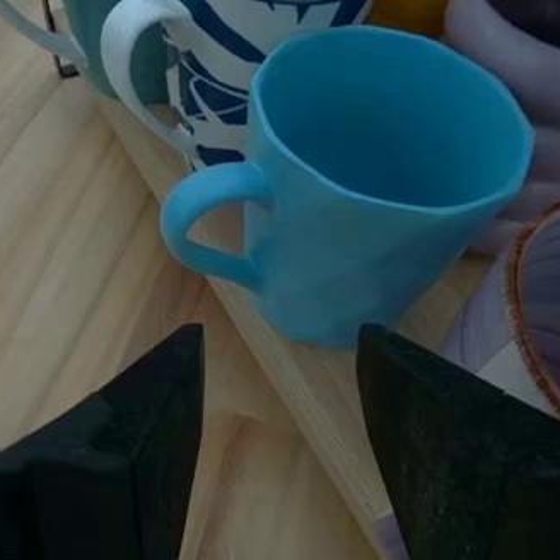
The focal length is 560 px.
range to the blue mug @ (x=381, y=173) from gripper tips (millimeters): 133
